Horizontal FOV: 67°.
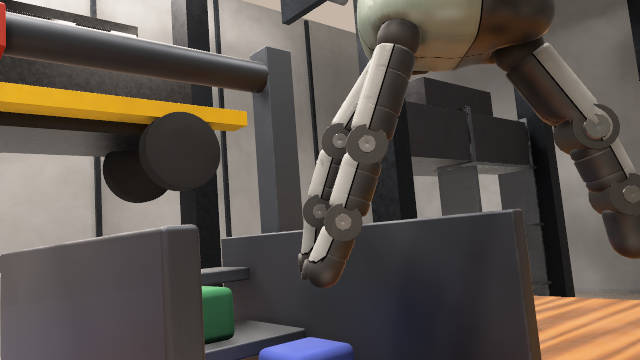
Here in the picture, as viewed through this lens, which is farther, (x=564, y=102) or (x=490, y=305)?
(x=490, y=305)

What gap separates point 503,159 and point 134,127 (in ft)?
12.176

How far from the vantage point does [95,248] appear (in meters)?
0.190

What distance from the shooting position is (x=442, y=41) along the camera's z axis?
218 millimetres

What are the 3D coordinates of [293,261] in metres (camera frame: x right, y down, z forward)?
(-0.023, 0.070, 0.417)

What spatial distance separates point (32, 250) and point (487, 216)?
266 millimetres

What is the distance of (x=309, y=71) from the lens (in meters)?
7.885

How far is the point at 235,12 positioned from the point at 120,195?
375.4 centimetres

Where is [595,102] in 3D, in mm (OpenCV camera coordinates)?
(126, -35, 223)

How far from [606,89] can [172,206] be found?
5.832 metres

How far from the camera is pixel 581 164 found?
0.745ft

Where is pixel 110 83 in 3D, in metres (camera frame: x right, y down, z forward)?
(-1.661, -0.765, 3.870)

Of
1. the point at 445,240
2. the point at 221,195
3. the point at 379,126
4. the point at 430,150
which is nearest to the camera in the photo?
the point at 379,126

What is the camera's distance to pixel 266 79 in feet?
1.608

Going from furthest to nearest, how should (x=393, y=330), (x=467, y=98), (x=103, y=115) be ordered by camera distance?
(x=467, y=98) > (x=103, y=115) > (x=393, y=330)

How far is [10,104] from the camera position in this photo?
323.3 centimetres

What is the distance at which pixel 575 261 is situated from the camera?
6684 millimetres

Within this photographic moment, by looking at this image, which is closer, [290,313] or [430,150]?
[290,313]

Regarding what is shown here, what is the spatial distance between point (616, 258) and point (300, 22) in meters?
5.728

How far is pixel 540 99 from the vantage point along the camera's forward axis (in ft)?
0.746

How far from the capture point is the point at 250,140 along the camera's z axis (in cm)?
702.8

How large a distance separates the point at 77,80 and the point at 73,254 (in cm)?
398.5

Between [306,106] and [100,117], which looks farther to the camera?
[306,106]
